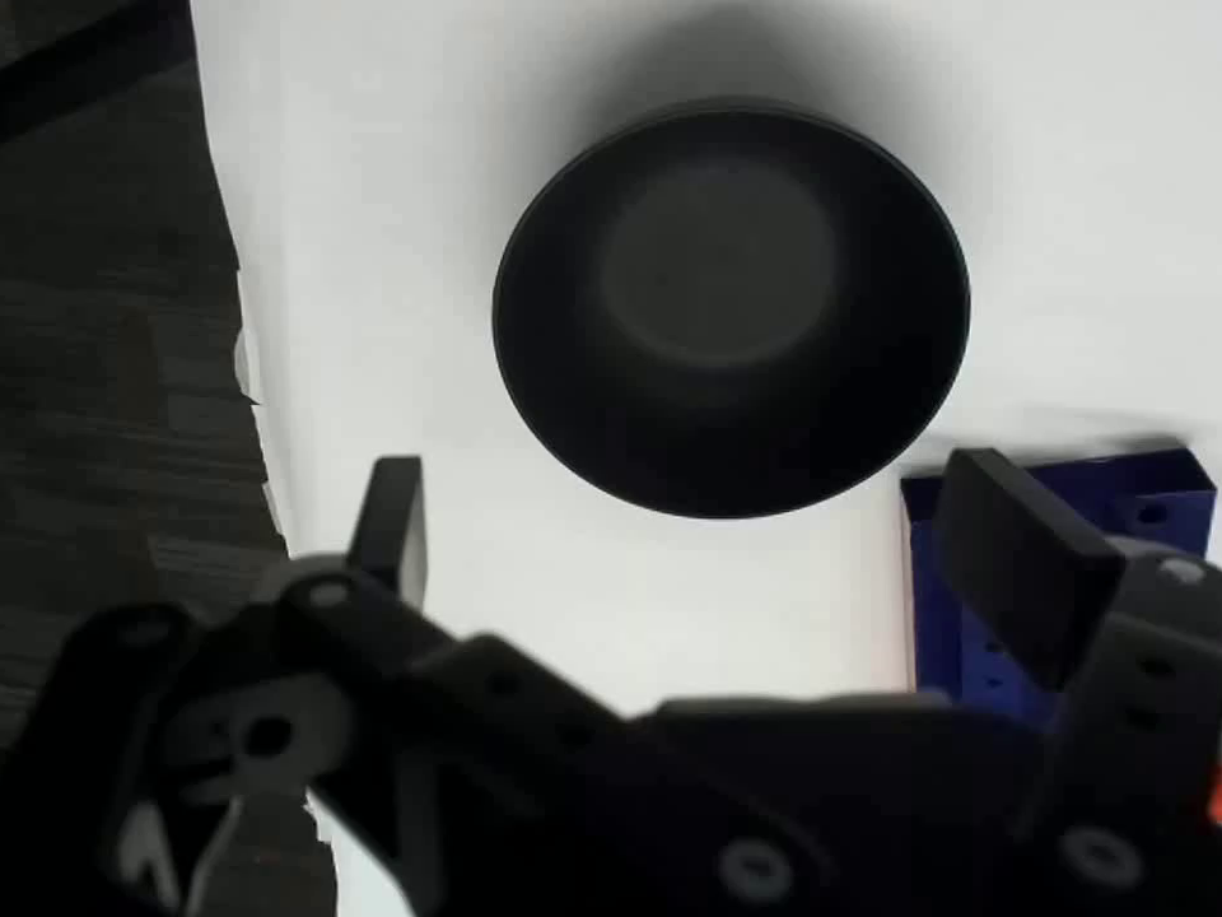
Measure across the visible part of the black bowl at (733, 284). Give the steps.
Real size ≈ 17.9 cm
Edge pixels: (494, 309), (968, 309)
Apparent size = 968 - 494 = 474 px
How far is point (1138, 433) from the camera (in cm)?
42.8
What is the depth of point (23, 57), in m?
1.33
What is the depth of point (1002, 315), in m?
0.41
